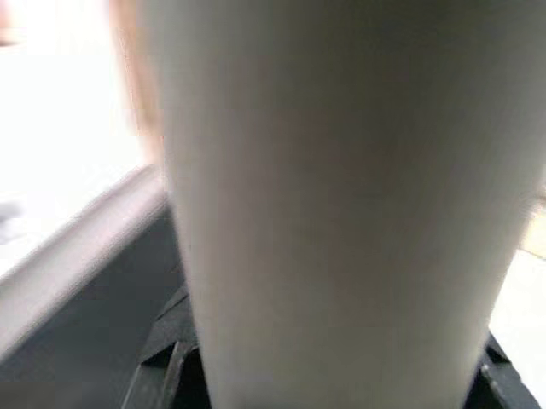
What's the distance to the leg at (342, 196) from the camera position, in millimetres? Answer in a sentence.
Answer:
From the lens, the leg at (342, 196) is about 38mm away.
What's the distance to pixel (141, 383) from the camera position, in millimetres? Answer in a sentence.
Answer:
From the lens, pixel (141, 383) is about 58mm away.
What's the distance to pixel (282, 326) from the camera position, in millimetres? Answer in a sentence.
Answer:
From the lens, pixel (282, 326) is about 48mm away.
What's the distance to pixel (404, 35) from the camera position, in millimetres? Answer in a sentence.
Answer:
From the lens, pixel (404, 35) is about 32mm away.
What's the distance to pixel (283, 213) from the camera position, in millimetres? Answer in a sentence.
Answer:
From the lens, pixel (283, 213) is about 41mm away.
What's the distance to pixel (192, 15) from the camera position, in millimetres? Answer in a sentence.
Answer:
From the lens, pixel (192, 15) is about 36mm away.
